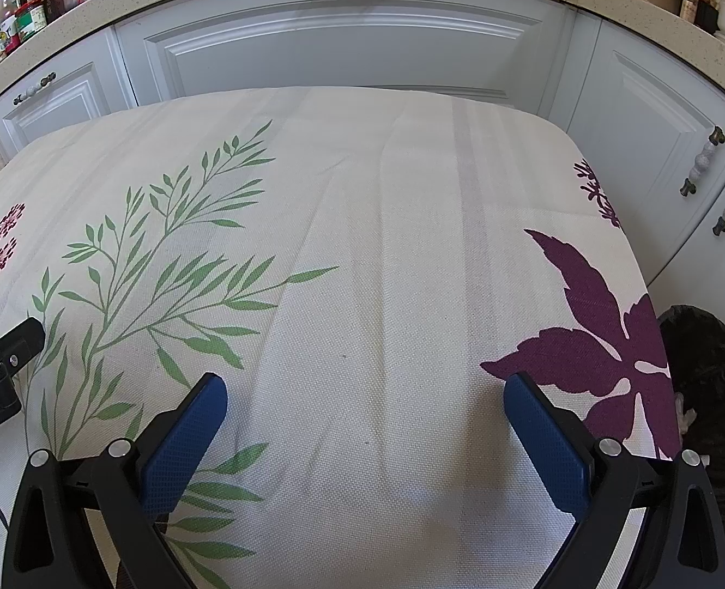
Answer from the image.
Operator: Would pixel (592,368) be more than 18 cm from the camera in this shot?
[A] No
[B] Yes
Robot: [A]
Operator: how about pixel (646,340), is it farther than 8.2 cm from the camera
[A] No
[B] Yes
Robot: [B]
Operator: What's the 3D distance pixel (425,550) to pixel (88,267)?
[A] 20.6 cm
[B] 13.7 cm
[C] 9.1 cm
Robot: [A]
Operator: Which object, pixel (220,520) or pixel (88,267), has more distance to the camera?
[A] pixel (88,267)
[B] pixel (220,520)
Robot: [A]
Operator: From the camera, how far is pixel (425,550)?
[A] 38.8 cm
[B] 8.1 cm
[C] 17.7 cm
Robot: [B]
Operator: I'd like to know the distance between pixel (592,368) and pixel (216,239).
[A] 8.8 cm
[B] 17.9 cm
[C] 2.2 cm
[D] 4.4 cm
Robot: [B]
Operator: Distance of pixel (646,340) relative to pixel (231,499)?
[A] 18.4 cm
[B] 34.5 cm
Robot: [A]
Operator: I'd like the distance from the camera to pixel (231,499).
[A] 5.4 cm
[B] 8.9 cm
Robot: [B]
